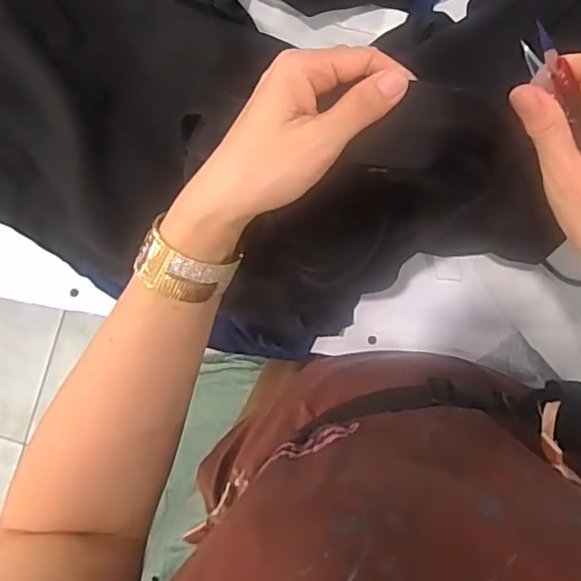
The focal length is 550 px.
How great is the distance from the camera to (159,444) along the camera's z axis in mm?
349

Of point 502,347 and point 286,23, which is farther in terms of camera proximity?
point 502,347

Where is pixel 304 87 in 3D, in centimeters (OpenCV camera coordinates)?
(0.7, -10.0, 25.7)

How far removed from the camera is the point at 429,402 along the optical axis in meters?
0.41

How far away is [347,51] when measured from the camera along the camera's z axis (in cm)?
26.1

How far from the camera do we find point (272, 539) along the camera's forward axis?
0.25 meters

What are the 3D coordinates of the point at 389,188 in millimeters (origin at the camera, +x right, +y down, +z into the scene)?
(77, -81, 413)

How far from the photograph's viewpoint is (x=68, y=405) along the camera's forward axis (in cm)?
32.9

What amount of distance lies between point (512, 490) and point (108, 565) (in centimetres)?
21.2

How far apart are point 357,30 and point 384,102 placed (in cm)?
23.8

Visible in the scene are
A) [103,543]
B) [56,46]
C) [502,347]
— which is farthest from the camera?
[502,347]

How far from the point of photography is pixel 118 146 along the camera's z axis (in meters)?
0.47

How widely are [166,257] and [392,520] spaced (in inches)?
6.18

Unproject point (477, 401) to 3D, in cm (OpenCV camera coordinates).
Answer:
(13.6, 7.4, 40.9)

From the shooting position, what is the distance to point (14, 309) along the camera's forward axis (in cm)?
143.8

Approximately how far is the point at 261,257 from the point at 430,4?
274mm

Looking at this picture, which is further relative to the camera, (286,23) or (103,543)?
(286,23)

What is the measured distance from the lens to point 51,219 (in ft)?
1.60

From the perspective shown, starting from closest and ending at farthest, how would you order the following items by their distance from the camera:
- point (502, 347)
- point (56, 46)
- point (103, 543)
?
point (103, 543) < point (56, 46) < point (502, 347)

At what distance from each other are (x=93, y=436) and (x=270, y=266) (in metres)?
0.19

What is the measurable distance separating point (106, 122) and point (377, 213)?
0.24 meters

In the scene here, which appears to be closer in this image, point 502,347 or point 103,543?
point 103,543

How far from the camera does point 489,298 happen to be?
1.625ft
